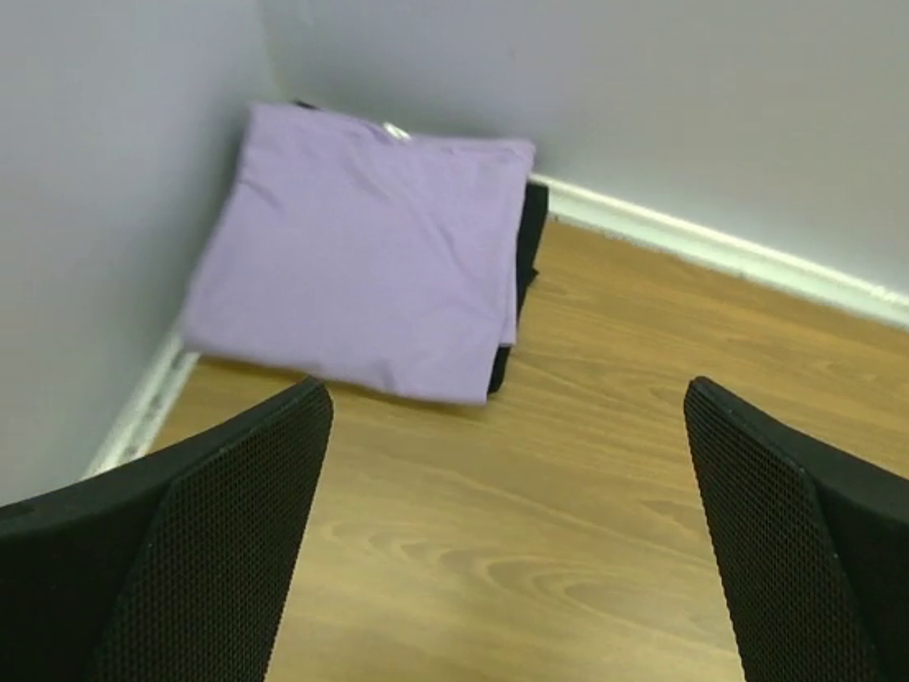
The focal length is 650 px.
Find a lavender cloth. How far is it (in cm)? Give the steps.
Location: (359, 257)
Opposite edges: (215, 231), (513, 276)
Apparent span = sqrt((513 - 215)^2 + (276 - 231)^2) = 301 px
Physical span ≈ 22.8 cm
Depth = focal length * physical span / apparent span = 650 * 22.8 / 301 = 49.2 cm
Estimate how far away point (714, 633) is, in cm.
46.4
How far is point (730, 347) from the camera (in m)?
0.571
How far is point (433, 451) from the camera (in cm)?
48.3
